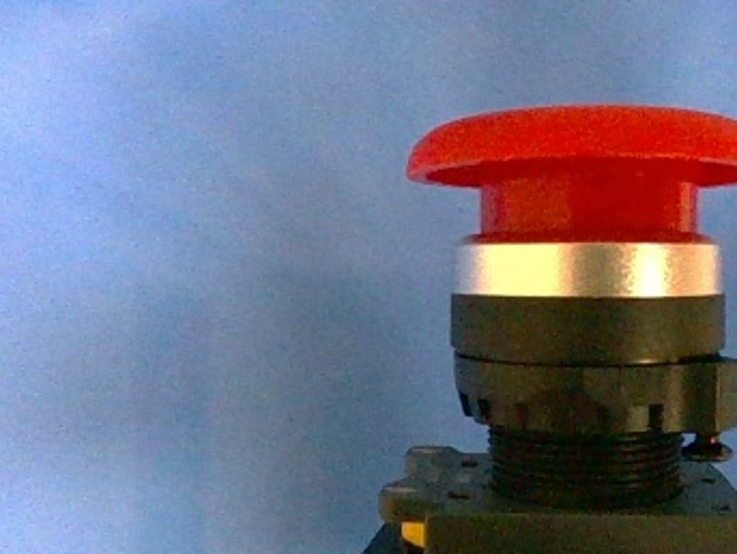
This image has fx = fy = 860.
Can you measure the point at (351, 318) to the button at (587, 357)? [cm] A rough figure will do.
=> 8 cm.
Can you measure the point at (342, 346) to the point at (142, 63)? [cm] A rough figure will do.
=> 6 cm.
Can you measure the point at (637, 331) to the point at (119, 125)? [cm] A rough figure will do.
=> 12 cm.
Can you measure the point at (230, 215) to the point at (566, 168)? [cm] A rough figure will do.
=> 9 cm.
is the button at (587, 357) nearer to camera compared to the point at (230, 215)
Return a boolean.
=> True
Given the point at (351, 318) and the point at (637, 331), return the one closer to the camera.
=> The point at (637, 331).
Depth reading at the point at (142, 63)? [cm] A rough figure will do.
=> 17 cm.
